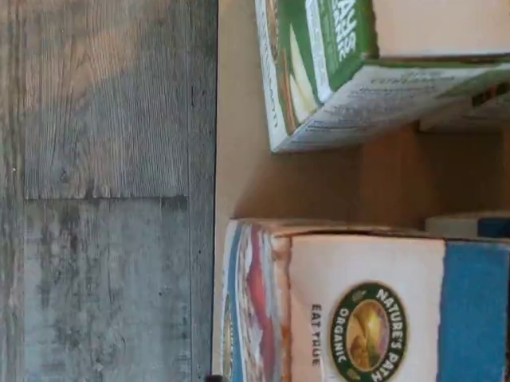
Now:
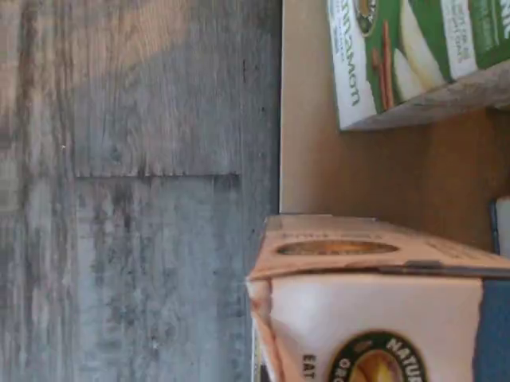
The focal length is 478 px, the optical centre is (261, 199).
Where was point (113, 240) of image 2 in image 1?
[59, 261]
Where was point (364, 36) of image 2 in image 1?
[275, 62]
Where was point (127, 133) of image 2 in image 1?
[76, 155]
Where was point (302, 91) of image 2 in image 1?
[236, 115]
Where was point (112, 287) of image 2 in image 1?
[58, 308]
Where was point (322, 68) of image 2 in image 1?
[255, 94]
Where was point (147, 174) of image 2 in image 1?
[94, 196]
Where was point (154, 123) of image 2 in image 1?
[103, 146]
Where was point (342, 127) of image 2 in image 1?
[272, 149]
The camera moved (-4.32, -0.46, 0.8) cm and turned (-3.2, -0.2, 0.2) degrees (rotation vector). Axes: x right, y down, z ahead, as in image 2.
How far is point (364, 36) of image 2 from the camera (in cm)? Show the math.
In image 1: (275, 62)
Lens distortion: small
Corrected for the turn = (275, 62) rotated by (3.2, 0.2, -0.2) degrees = (276, 33)
Disparity in x = 276 - 364 = -88 px
Pixels from centre = 276 - 261 = 15 px
Depth = (focal length * move right - pixels from centre * move ahead) / disparity = (478 * (-4.32) - 15 * 0.8) / (-88) = (-2064.96 - 12) / (-88) = -2076.96 / (-88) = 23.6 cm
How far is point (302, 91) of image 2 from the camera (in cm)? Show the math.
In image 1: (236, 115)
Lens distortion: small
Corrected for the turn = (236, 115) rotated by (3.2, 0.2, -0.2) degrees = (237, 87)
Disparity in x = 237 - 302 = -65 px
Pixels from centre = 237 - 261 = -24 px
Depth = (focal length * move right - pixels from centre * move ahead) / disparity = (478 * (-4.32) - (-24) * 0.8) / (-65) = (-2064.96 - (-19.2)) / (-65) = -2045.76 / (-65) = 31.5 cm
